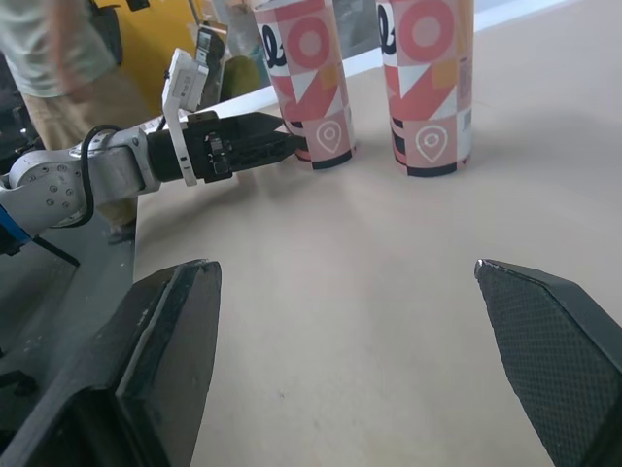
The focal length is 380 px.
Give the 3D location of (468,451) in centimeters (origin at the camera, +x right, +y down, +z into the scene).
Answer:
(6.2, 8.5, 14.8)

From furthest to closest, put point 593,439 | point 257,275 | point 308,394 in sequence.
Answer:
point 257,275 → point 308,394 → point 593,439

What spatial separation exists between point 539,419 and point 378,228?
0.205 meters

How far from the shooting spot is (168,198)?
1.322ft

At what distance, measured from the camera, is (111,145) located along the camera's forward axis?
338mm

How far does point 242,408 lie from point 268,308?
64mm

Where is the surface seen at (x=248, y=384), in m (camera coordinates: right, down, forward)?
(-0.034, 0.080, 0.204)

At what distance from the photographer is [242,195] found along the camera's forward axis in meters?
0.368

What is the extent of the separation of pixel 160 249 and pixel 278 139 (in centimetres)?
14.2

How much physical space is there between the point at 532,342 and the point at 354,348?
0.133 metres

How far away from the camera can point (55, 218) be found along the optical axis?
320mm

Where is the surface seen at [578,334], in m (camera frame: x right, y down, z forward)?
(0.046, 0.017, 0.065)

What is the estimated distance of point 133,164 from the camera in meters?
0.343

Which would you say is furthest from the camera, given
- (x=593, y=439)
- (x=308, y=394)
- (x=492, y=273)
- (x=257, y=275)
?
(x=257, y=275)

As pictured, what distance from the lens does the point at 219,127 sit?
33.9 cm

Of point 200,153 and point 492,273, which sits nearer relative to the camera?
point 492,273

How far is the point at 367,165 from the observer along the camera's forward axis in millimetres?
348

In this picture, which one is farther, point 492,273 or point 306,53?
point 306,53

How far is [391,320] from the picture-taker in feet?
0.694

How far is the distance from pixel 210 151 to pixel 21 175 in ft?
0.489

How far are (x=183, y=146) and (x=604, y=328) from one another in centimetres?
32.4

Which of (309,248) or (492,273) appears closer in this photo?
(492,273)

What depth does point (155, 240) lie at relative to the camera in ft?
1.132
